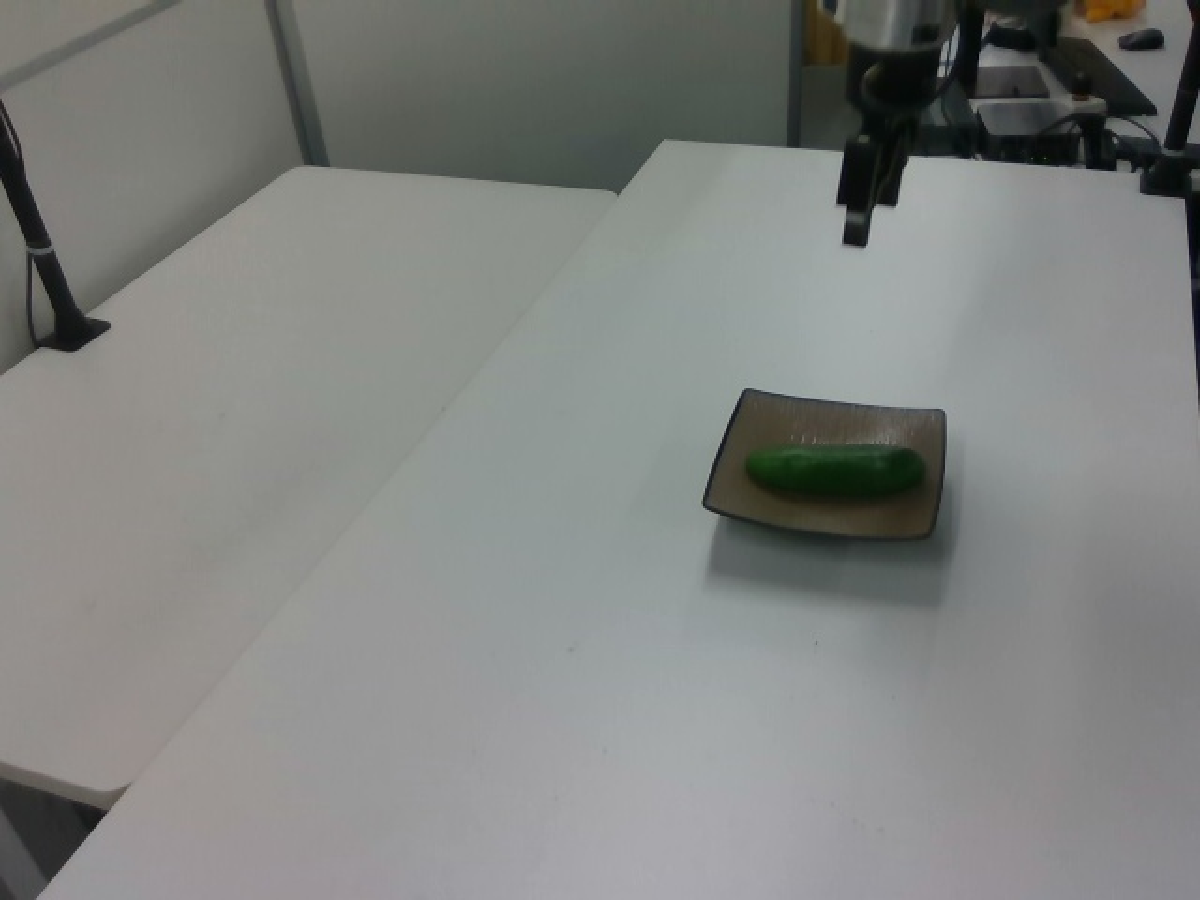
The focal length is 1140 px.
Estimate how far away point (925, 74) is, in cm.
93.0
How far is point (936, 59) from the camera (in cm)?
93.2
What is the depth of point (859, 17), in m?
0.914
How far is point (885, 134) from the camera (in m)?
0.957
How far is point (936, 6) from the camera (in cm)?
89.0
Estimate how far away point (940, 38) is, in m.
0.910
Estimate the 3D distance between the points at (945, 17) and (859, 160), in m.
0.125
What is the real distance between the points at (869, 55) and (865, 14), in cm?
4.0
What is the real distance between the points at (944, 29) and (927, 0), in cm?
3.3
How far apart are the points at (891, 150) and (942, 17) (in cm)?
11.5
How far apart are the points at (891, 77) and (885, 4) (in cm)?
6.0
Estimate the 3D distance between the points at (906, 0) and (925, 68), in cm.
6.3
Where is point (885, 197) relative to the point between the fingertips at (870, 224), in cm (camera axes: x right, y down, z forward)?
2.0, -3.0, 2.7
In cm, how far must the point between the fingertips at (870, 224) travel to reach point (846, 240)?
5.5
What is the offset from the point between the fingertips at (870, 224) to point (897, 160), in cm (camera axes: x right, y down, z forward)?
2.5, -5.9, 0.3
